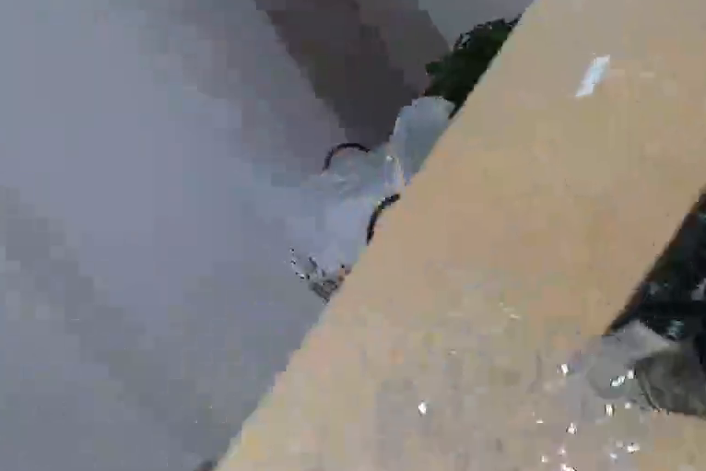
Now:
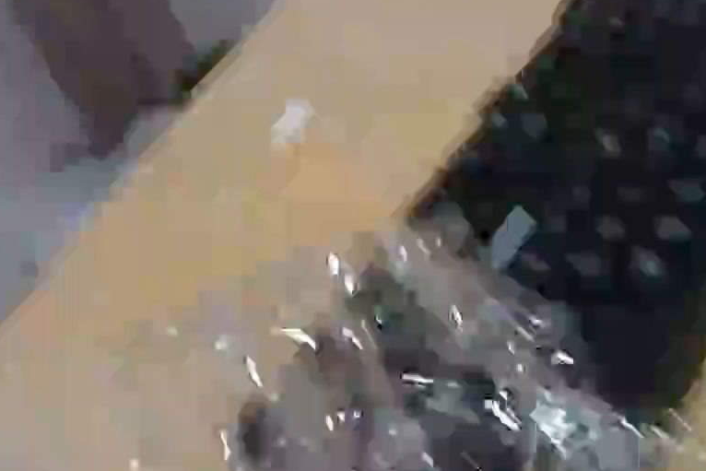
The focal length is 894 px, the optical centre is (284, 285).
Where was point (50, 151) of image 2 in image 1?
[302, 146]
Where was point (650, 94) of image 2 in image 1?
out of view
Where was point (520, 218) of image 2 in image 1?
out of view
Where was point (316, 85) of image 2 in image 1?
[607, 34]
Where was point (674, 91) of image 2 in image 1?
out of view
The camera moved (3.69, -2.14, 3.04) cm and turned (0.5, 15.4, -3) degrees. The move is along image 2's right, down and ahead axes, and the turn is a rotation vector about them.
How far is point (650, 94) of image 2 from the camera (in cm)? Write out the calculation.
Match in image 1: out of view, so can't triangulate
Estimated depth ≈ 34.4 cm
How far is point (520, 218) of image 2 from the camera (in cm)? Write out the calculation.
Match in image 1: out of view, so can't triangulate
Estimated depth ≈ 32.0 cm
